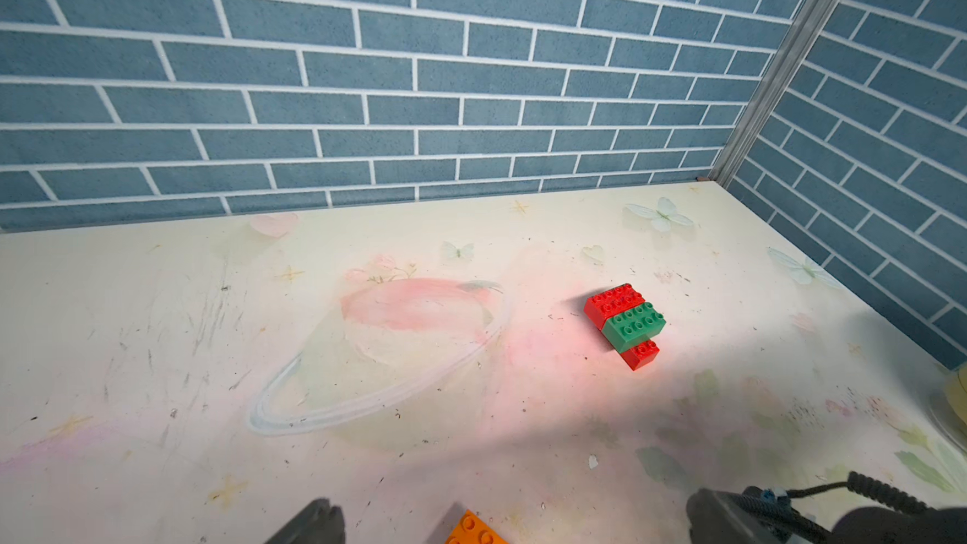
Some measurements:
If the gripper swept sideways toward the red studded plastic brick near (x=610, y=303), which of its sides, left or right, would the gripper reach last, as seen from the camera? Right
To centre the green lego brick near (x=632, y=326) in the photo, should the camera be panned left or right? Right
